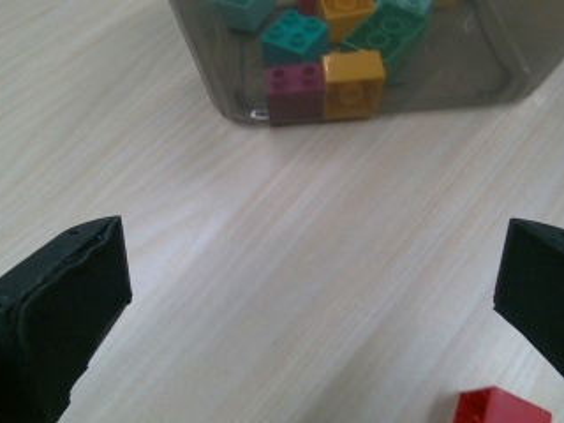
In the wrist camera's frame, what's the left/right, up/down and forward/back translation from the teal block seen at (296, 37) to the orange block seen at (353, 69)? 2.9 cm right / 0.7 cm down / 2.0 cm forward
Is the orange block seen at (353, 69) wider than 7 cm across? no
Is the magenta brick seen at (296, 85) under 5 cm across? yes
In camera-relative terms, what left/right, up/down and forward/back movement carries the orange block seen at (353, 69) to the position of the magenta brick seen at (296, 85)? 2.8 cm left / 0.5 cm down / 0.9 cm forward
